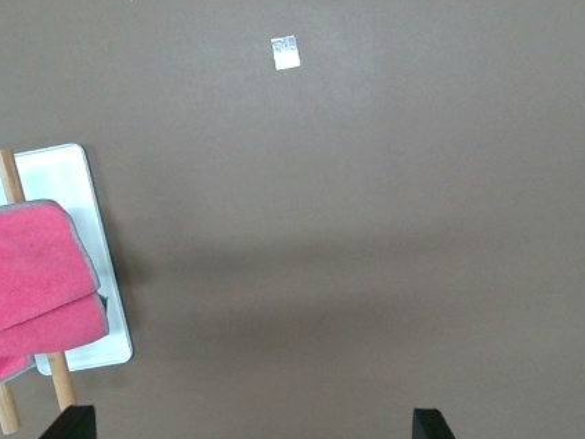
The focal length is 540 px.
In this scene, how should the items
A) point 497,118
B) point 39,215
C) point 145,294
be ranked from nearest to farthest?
point 39,215
point 497,118
point 145,294

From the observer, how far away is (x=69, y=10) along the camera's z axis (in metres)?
0.53

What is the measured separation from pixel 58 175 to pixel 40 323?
0.17 meters

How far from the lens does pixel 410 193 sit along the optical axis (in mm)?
555

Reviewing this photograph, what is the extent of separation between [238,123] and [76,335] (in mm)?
254

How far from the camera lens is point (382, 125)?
1.788 ft

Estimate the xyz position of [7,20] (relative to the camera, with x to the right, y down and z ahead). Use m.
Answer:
(-0.287, -0.201, 0.533)

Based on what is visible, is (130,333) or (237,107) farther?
(130,333)

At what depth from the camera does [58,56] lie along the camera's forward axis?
1.765 feet

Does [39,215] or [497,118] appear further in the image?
[497,118]

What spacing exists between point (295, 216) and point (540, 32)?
0.31 metres

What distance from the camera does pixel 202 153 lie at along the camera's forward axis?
552 mm

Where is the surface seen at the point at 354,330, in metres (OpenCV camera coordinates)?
(0.067, 0.119, 0.580)

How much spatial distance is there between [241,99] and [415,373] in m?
0.35

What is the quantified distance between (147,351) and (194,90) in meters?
0.28

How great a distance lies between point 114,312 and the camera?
1.884ft

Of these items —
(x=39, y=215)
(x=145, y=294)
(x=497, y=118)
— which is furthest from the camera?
(x=145, y=294)

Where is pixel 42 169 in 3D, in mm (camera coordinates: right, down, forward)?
(-260, -52, 554)

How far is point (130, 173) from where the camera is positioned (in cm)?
55.6

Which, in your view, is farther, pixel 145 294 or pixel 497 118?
pixel 145 294

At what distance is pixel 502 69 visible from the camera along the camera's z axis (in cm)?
53.4

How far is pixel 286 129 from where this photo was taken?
54.7 cm

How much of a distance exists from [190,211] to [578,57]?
0.42 meters
